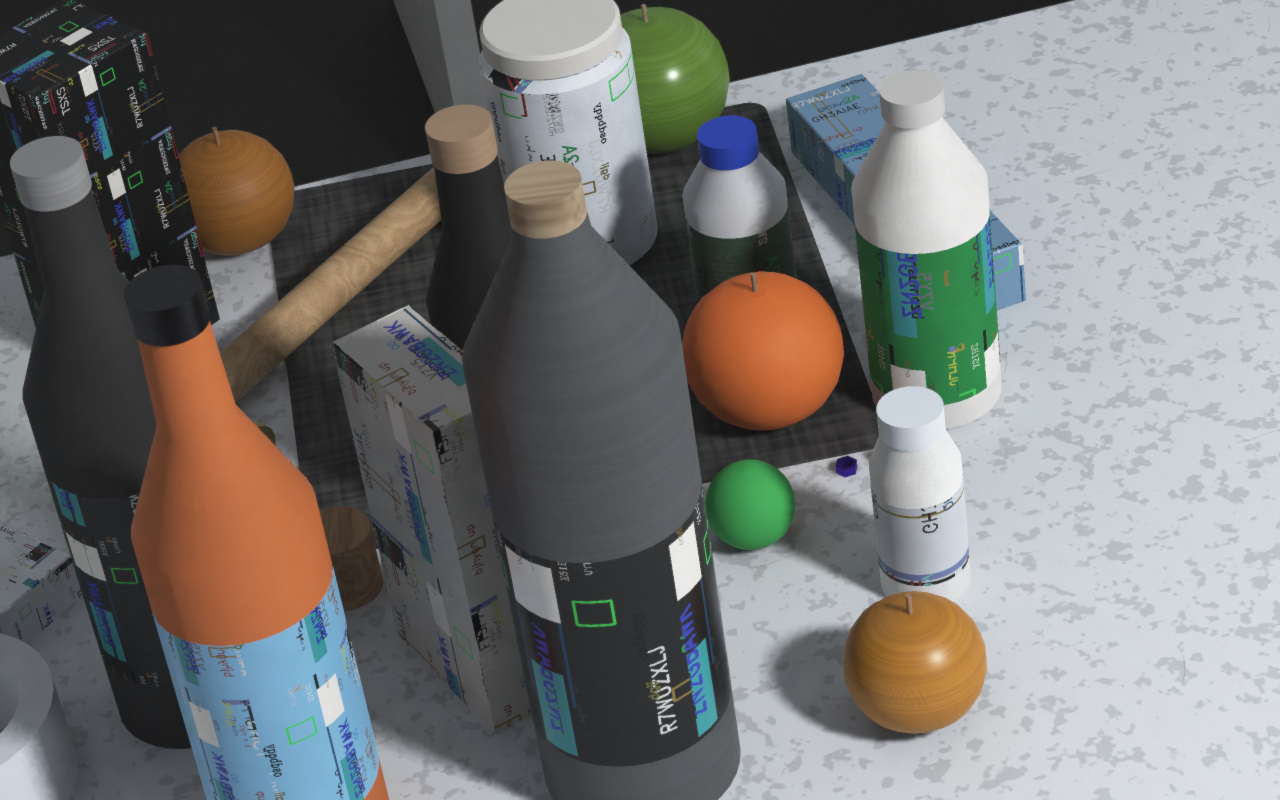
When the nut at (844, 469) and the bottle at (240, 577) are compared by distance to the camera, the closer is the bottle.
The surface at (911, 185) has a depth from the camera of 1.49 m.
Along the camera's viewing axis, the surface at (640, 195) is 1.69 m out.
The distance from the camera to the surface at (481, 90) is 2.96 m.
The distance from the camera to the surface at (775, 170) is 1.61 m.
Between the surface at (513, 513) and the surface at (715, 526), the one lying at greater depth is the surface at (715, 526).
